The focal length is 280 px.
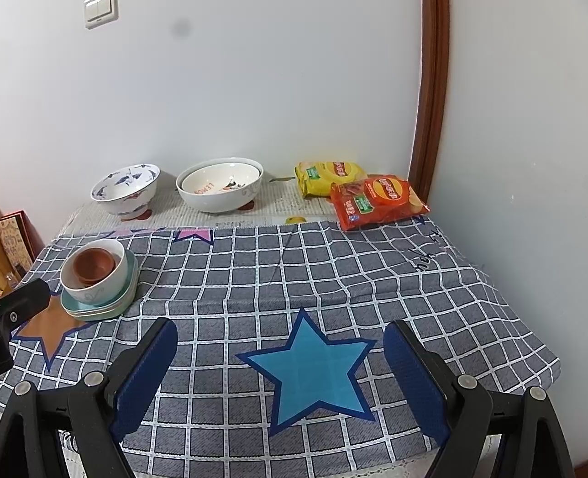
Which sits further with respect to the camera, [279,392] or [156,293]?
[156,293]

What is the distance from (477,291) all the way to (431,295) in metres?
0.089

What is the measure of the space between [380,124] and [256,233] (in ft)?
1.464

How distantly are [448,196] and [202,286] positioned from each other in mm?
629

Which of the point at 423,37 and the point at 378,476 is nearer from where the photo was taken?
the point at 378,476

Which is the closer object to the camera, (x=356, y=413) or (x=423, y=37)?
(x=356, y=413)

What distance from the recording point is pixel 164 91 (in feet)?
1.801

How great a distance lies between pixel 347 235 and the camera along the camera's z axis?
20.48 inches

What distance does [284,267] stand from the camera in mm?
455

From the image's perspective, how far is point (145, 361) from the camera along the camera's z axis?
0.258 ft

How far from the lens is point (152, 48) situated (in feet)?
1.576

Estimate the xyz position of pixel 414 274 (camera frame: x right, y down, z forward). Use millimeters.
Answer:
(189, 54, 410)

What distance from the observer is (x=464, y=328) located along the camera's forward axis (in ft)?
1.110

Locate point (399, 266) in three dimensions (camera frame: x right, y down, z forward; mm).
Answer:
(173, 44, 437)

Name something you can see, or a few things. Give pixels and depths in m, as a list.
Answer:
- grey checked cloth [275,281]: 0.432 m

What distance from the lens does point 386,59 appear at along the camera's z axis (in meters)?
0.573

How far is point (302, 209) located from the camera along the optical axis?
1.958 feet

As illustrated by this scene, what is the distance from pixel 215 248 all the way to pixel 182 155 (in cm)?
31.3
